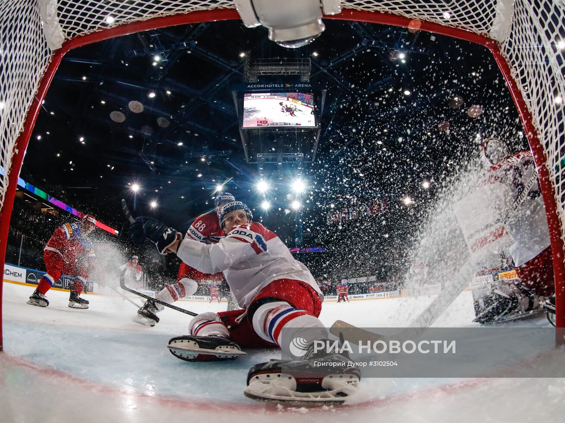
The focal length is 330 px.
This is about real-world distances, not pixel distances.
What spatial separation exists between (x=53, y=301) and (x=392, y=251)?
1208 cm

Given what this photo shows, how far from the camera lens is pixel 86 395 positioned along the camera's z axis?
1.02m

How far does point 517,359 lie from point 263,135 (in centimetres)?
620

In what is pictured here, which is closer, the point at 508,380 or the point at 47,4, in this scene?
the point at 508,380

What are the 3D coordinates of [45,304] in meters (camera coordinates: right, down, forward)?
(-2.34, 0.92, 3.25)

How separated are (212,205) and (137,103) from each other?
233 inches

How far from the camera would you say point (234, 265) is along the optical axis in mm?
1857

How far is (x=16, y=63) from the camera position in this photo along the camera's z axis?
4.82 ft

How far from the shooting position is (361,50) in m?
6.32

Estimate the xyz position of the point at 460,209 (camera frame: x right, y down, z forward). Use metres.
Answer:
(1.63, -0.02, 3.02)

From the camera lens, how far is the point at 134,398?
1033mm

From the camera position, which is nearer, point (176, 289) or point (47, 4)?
point (47, 4)

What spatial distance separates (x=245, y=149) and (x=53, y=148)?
582cm

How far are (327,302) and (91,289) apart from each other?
565 centimetres

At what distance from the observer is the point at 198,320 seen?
5.94 ft

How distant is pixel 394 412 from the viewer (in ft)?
3.01

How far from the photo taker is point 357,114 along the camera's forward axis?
8.22 metres

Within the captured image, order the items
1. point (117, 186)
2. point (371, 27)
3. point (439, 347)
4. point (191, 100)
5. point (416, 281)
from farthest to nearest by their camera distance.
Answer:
point (117, 186), point (191, 100), point (371, 27), point (416, 281), point (439, 347)

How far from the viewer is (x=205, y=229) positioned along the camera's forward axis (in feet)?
10.2

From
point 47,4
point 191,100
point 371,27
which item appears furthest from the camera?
point 191,100

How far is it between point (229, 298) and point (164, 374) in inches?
140

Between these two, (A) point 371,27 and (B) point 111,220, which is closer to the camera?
(A) point 371,27

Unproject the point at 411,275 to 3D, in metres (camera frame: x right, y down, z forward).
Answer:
(2.89, 1.42, 7.36)
